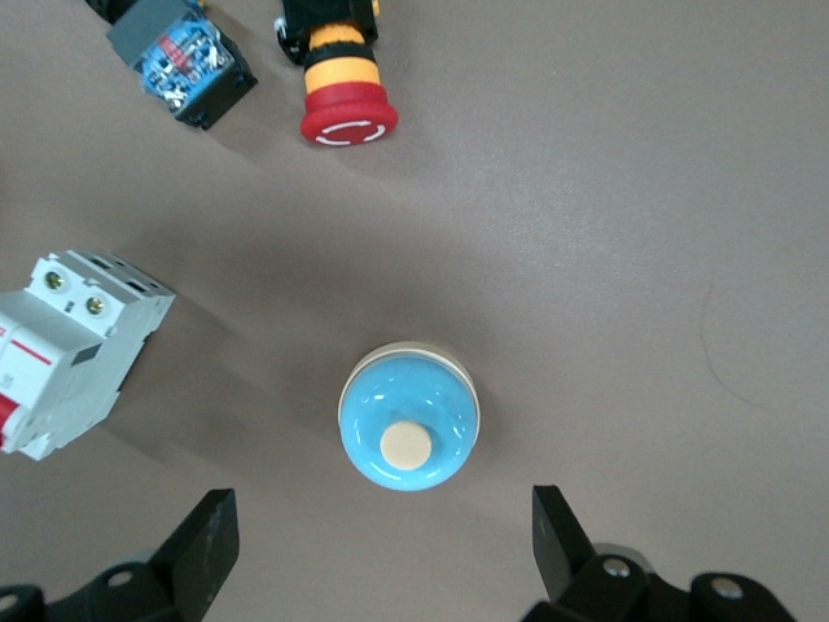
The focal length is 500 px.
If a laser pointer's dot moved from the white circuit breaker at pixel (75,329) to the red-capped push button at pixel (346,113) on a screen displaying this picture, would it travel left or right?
Right
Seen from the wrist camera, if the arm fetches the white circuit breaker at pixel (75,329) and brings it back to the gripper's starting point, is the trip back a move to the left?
No
